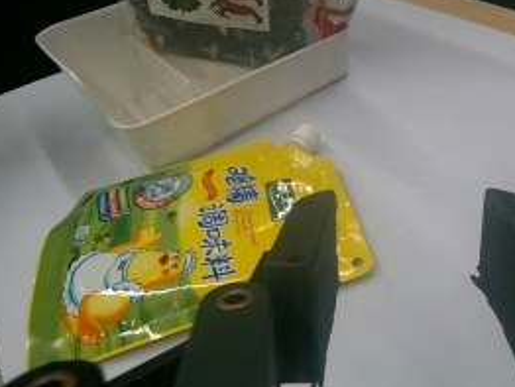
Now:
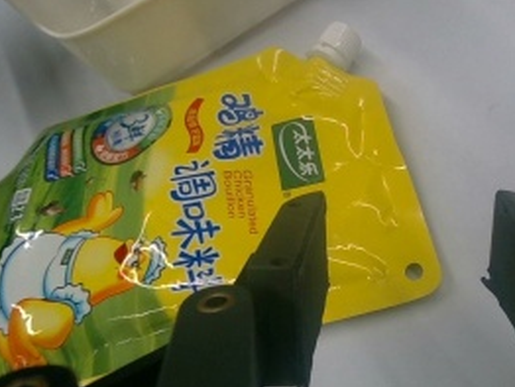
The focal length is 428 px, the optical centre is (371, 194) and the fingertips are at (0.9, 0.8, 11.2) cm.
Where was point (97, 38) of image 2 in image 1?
[145, 130]
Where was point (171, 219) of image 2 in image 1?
[199, 238]
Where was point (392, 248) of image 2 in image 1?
[344, 250]
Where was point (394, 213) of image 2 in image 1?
[344, 232]
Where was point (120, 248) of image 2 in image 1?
[163, 256]
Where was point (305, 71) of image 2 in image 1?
[284, 153]
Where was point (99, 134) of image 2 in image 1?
[139, 191]
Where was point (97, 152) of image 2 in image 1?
[138, 202]
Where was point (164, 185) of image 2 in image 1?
[192, 219]
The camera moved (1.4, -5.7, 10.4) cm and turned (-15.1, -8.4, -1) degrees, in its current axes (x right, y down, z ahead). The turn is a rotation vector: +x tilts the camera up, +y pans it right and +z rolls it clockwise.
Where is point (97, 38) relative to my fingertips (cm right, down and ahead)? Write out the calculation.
Match in image 1: (145, 130)
Lens distortion: small
With the camera's turn undone = (145, 130) rotated by (15.1, 8.4, 1) degrees = (209, 12)
Disparity in x = 209 - 97 = 112 px
Pixels from centre = 209 - 371 = -162 px
Depth = (focal length * move right - pixels from centre * move ahead) / disparity = (428 * 1.4 - (-162) * 10.4) / 112 = (599.2 - (-1684.8)) / 112 = 2284 / 112 = 20.4 cm
Right of the camera: about -13.2 cm
Down from the camera: about -7.5 cm
From the fingertips = (right, down, depth) - fingertips = (-13.2, -7.5, 20.4) - (0.9, 0.8, 11.2) = (-14.1, -8.3, 9.2) cm
Between the fingers? no
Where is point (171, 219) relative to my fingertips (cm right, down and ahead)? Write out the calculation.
Match in image 1: (199, 238)
Lens distortion: small
With the camera's turn undone = (199, 238) rotated by (15.1, 8.4, 1) degrees = (268, 122)
Disparity in x = 268 - 171 = 97 px
Pixels from centre = 268 - 371 = -103 px
Depth = (focal length * move right - pixels from centre * move ahead) / disparity = (428 * 1.4 - (-103) * 10.4) / 97 = (599.2 - (-1071.2)) / 97 = 1670.4 / 97 = 17.2 cm
Right of the camera = (x - centre x) * depth / focal length = (171 - 371) * 17.2 / 428 = -8.0 cm
Down from the camera = (y - centre y) * depth / focal length = (219 - 194) * 17.2 / 428 = 1.0 cm
From the fingertips = (right, down, depth) - fingertips = (-8.0, 1.0, 17.2) - (0.9, 0.8, 11.2) = (-8.9, 0.2, 6.0) cm
Between the fingers? no
